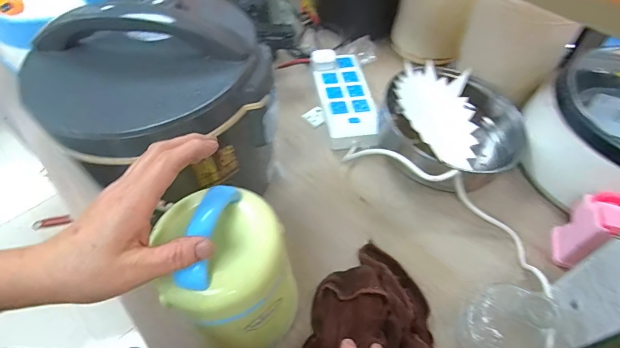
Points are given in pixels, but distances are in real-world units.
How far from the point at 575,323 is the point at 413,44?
0.584 metres

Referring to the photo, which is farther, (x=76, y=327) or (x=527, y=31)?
(x=527, y=31)

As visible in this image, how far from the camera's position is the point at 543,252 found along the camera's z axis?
21.73 inches

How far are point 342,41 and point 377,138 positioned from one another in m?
0.286

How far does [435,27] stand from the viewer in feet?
2.447

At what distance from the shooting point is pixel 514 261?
1.744 ft

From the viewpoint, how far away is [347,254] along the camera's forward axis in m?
0.551

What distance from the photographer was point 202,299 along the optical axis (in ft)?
1.015

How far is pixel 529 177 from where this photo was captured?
622 mm

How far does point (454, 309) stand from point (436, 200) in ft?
0.563

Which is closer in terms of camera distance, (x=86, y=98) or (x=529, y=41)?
(x=86, y=98)

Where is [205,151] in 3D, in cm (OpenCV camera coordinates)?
(-8.6, -1.9, 30.3)

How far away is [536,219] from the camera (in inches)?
23.30

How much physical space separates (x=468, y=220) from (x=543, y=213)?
0.426 ft

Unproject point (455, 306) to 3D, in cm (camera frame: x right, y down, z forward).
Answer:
(19.1, 17.4, 49.4)

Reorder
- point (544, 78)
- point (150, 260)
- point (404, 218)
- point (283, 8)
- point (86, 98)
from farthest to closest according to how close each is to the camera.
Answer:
1. point (283, 8)
2. point (544, 78)
3. point (404, 218)
4. point (86, 98)
5. point (150, 260)

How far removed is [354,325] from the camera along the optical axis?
447mm

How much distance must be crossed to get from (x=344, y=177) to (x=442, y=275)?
0.214m

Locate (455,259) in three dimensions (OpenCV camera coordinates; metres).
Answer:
(0.207, 0.122, 0.536)

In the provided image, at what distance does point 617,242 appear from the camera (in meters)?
0.356

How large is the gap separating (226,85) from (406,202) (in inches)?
13.66

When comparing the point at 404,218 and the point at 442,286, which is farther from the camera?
the point at 404,218

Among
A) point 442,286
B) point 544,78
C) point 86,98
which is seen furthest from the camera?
point 544,78
